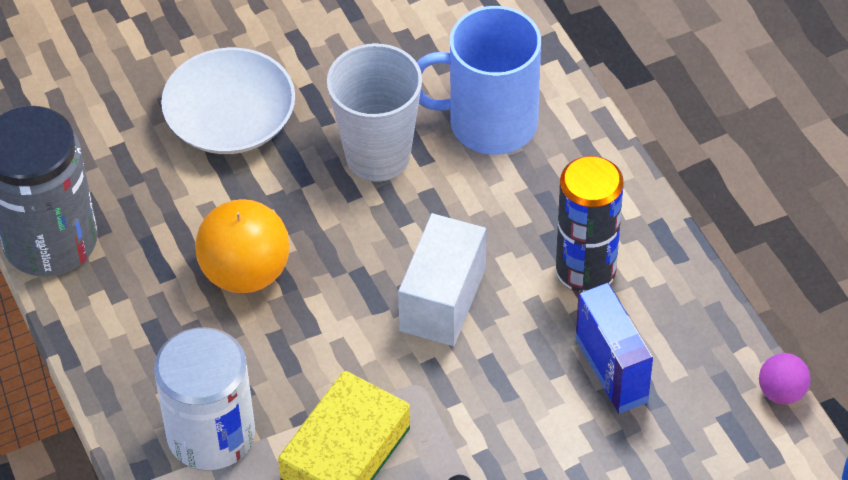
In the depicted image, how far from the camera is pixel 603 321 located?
204.3cm

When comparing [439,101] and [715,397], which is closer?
[715,397]

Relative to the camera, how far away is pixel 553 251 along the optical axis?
7.127 ft

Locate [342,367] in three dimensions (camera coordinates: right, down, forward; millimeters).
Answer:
(-70, 109, 2104)

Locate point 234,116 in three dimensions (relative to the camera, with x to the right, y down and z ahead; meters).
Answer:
(-0.174, -0.113, 2.262)

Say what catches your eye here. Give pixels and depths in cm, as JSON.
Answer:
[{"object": "mug", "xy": [488, 97], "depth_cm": 217.2}]

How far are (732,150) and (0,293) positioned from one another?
107.5 cm

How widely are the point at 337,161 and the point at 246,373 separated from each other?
0.32m

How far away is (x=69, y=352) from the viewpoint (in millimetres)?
2117

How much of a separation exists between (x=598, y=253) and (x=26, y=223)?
0.49 meters

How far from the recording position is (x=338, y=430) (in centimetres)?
202.0

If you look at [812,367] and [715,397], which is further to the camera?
[812,367]

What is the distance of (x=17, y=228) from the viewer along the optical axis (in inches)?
82.85

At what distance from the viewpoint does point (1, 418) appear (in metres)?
3.07

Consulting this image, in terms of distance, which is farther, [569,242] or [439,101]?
[439,101]

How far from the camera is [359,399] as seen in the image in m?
2.04

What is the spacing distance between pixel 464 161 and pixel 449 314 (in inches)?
8.12

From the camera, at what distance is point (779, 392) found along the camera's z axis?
2.05 m
